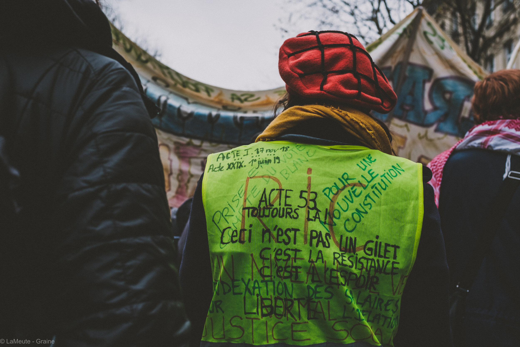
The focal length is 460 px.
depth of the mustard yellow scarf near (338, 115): 1.025 meters
